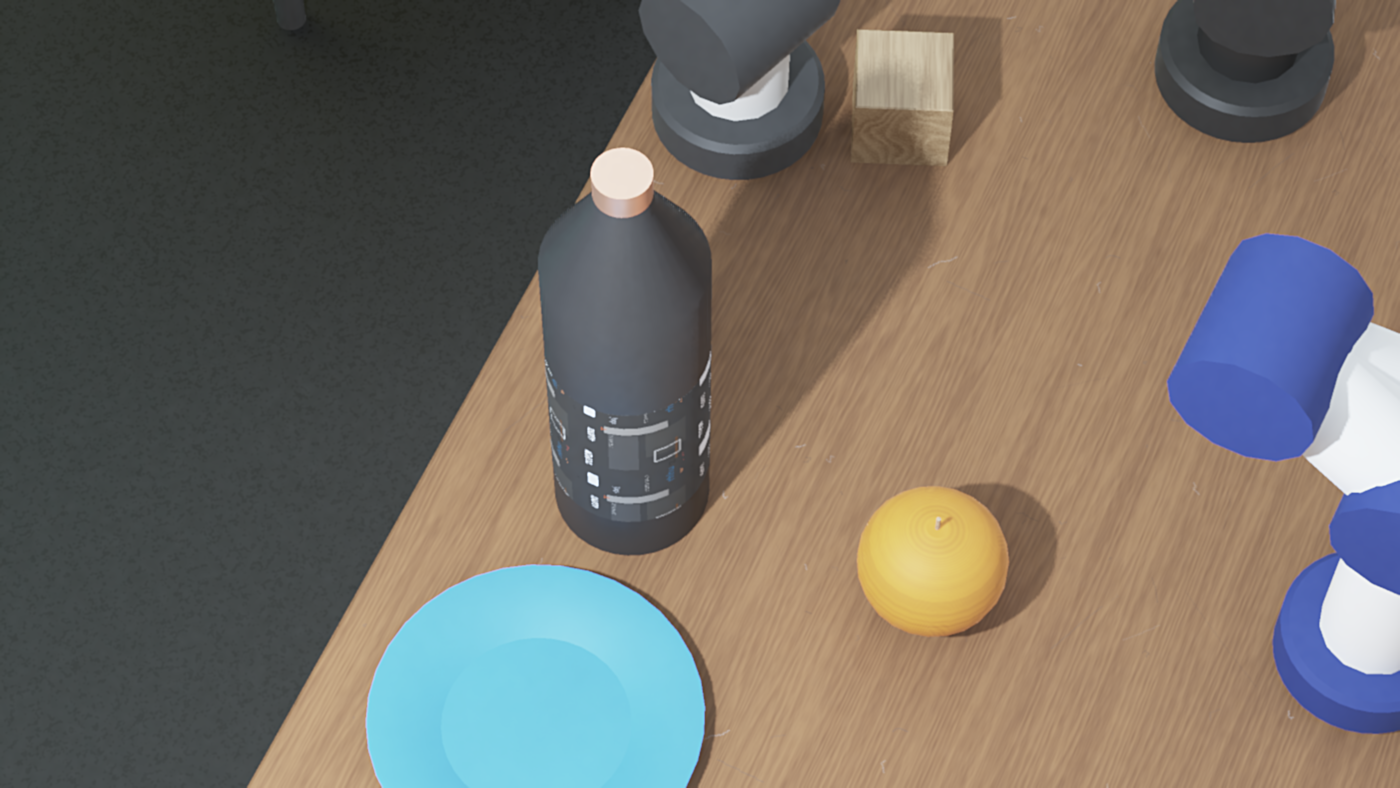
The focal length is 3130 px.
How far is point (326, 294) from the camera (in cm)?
284.2
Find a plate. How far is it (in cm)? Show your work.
Position in the image: (536, 689)
Opposite edges: (375, 676), (698, 676)
Size in pixels = 698 - 375 = 323 px
Actual size ≈ 17.5 cm
Depth = focal length × actual size / size in pixels = 3130 × 17.5 / 323 = 169.6 cm
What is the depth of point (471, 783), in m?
1.680
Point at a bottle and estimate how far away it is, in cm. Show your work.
Position in the image: (627, 361)
Opposite edges: (544, 352), (710, 352)
Size in pixels = 710 - 544 = 166 px
Actual size ≈ 8.5 cm
Depth = focal length × actual size / size in pixels = 3130 × 8.5 / 166 = 160.3 cm
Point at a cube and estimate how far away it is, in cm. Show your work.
Position in the image: (902, 97)
Opposite edges: (900, 163), (905, 31)
Size in pixels = √((905 - 900)² + (163 - 31)²) = 132 px
Actual size ≈ 7.9 cm
Depth = focal length × actual size / size in pixels = 3130 × 7.9 / 132 = 187.3 cm
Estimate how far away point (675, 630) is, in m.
1.715
